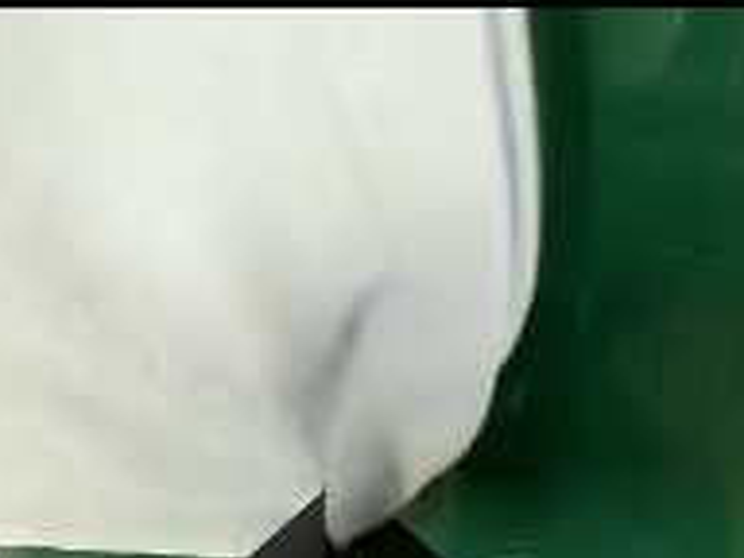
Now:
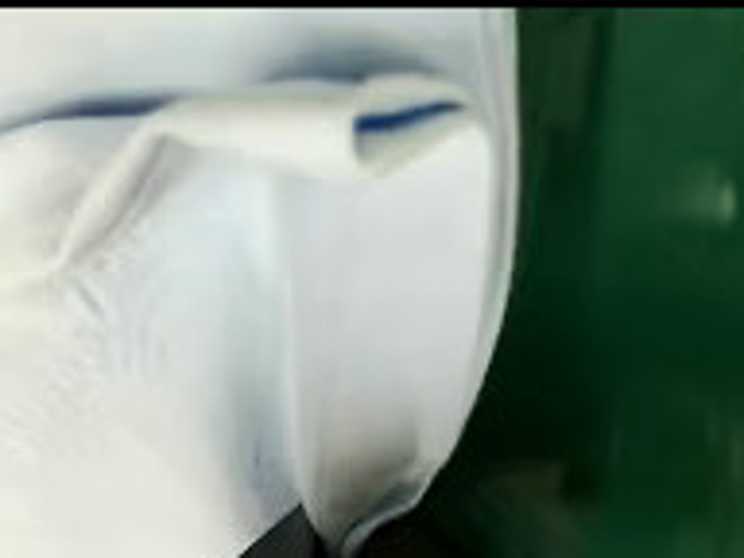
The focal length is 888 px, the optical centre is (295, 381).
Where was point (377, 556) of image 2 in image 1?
on the gripper
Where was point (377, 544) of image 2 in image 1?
on the gripper
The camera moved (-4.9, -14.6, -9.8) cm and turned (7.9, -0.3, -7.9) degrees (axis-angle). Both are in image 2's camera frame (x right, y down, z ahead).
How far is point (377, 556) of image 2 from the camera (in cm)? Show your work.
Match in image 1: it moves with the camera, so can't triangulate
Depth by eye ~ 13.5 cm
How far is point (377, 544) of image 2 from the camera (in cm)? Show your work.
Match in image 1: it moves with the camera, so can't triangulate
Depth by eye ~ 13.8 cm
